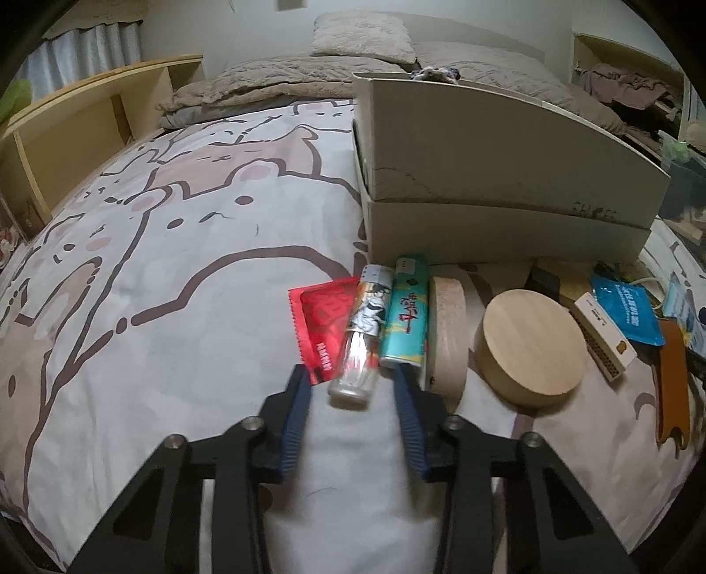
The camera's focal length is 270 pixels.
For pixel (316, 204) versus pixel (397, 360), the deeper object is pixel (316, 204).
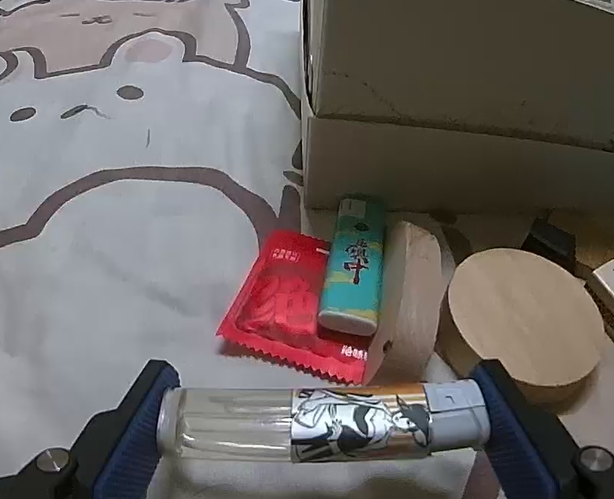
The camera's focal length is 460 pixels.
For pixel (264, 203) versus pixel (181, 250), the deeper object is pixel (264, 203).
